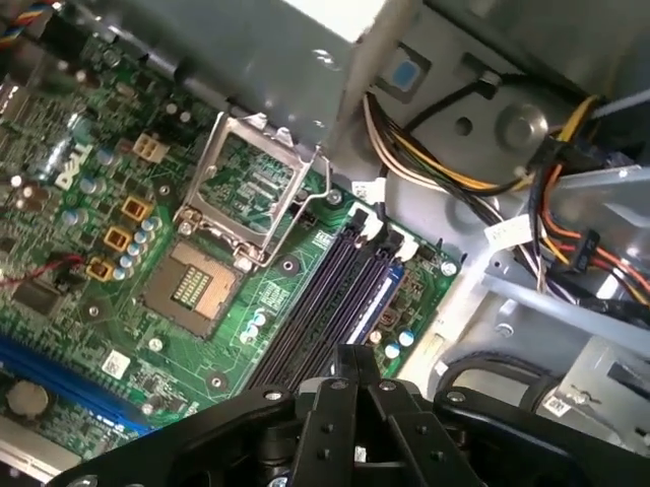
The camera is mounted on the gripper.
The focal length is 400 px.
How far does the open processor socket near <240, 193> lie from the point of view of this shot? -> Approximately 20.7 centimeters.
Can you tell how far the surface at <218, 367> is from the camera? -> Approximately 21.5 centimeters.
How far is the surface at <294, 472> to the open processor socket near <240, 193>? -> Approximately 15.6 centimeters.
